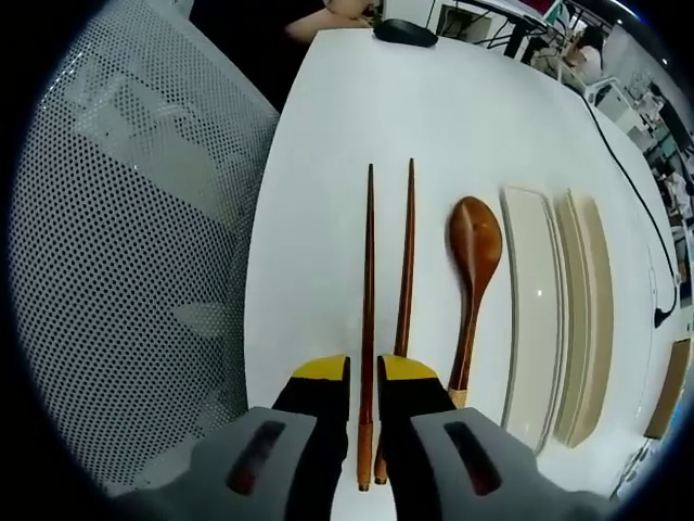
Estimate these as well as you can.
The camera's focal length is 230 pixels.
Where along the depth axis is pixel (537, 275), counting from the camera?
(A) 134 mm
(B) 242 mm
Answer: (A)
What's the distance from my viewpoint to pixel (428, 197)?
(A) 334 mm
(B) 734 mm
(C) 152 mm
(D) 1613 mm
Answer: (C)
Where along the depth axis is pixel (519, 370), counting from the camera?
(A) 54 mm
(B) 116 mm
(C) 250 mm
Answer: (B)
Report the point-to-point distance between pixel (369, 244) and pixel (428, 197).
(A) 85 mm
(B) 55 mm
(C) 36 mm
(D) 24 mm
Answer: (B)
